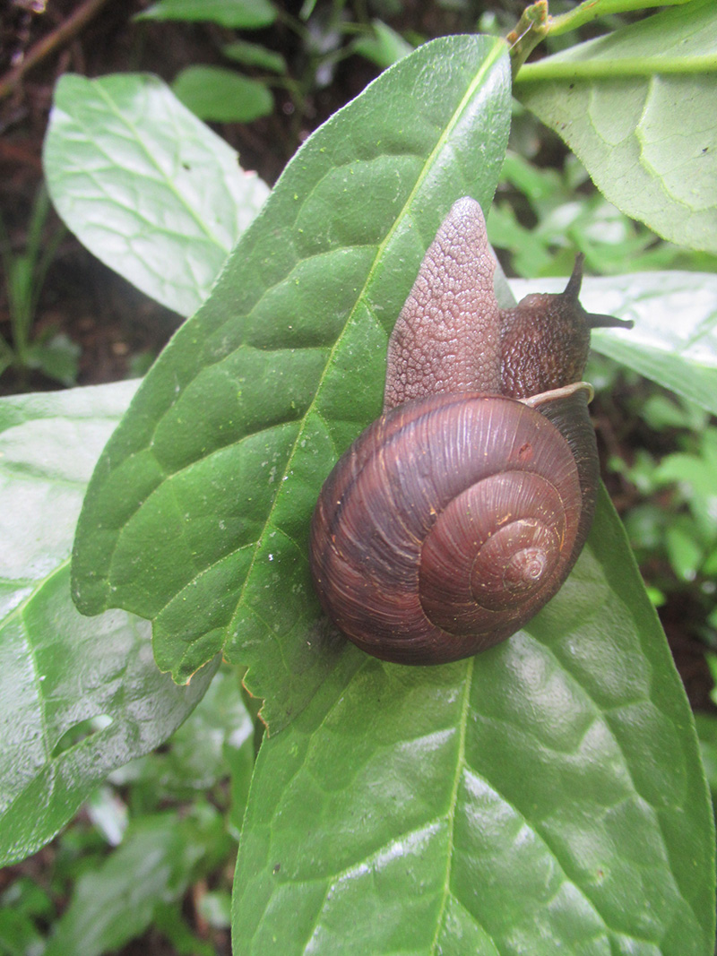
Q: How far does the green leaf at (284, 381) lie from the point of view of this shot, in centimeters?
A: 9.8 centimetres.
